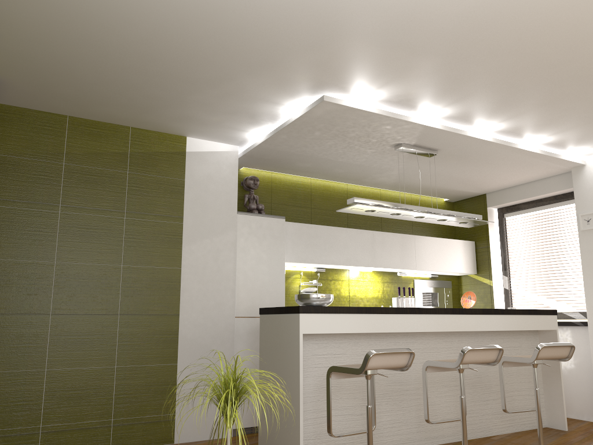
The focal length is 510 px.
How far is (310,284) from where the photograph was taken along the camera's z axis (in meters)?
5.76

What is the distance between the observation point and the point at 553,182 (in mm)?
5929

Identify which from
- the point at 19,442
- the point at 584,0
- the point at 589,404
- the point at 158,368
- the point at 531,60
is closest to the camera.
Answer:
the point at 584,0

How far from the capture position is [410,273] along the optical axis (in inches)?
259

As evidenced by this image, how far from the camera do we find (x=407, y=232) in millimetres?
6713

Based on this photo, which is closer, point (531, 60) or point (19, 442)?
point (531, 60)

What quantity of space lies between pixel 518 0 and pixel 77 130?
350 cm

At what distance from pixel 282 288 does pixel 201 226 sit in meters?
1.03

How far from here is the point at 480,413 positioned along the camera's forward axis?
4640mm

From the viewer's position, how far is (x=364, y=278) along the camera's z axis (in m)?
6.24

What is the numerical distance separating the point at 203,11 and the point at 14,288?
2.61 m

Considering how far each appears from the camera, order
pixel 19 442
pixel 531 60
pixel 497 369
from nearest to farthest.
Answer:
pixel 531 60, pixel 19 442, pixel 497 369

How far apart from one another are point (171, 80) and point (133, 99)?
513mm

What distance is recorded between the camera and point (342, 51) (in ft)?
11.0

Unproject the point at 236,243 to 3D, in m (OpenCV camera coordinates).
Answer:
(-0.58, 0.20, 4.97)

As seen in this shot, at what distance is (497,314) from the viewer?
466cm

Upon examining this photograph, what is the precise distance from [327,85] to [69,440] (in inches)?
133

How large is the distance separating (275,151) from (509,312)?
105 inches

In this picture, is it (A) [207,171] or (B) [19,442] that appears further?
(A) [207,171]

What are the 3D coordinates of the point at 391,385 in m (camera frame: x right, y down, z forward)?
(0.77, 1.33, 4.20)

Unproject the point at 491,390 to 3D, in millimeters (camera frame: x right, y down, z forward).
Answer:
(1803, 1557, 4752)

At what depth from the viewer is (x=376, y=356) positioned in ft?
10.4

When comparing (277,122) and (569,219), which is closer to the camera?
(277,122)
